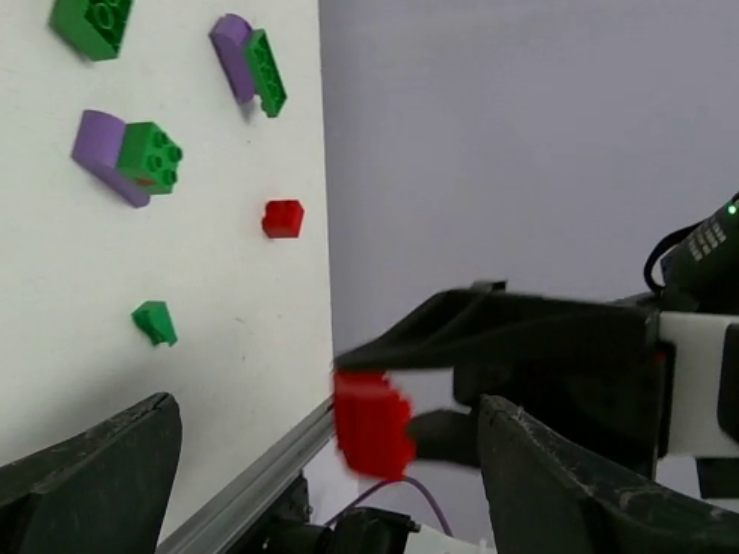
Q: In what sideways direction, relative to this photo, does the green brick near (x=150, y=157) have to be moved to line up with the gripper?
A: right
Q: Which horizontal direction does the red lego brick near (x=284, y=218) take toward the green brick near (x=150, y=157) in this image, right or left?
A: left
Q: Hey, can you tell me whether the green brick near (x=150, y=157) is closer to the camera or farther from it than the red lego brick near (x=284, y=218)?
A: closer
